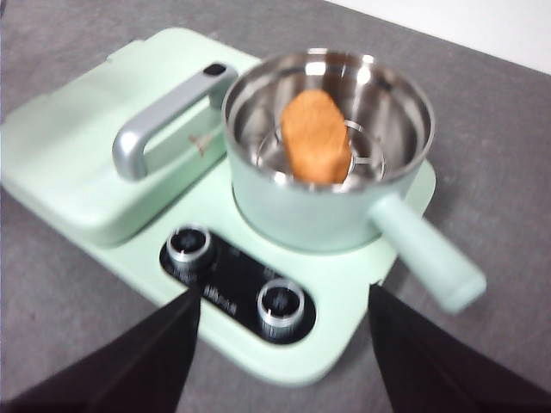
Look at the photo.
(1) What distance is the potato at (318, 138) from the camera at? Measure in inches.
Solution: About 11.0 in.
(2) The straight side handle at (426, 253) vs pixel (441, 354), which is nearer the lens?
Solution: Pixel (441, 354).
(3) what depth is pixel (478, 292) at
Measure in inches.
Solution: About 8.9 in.
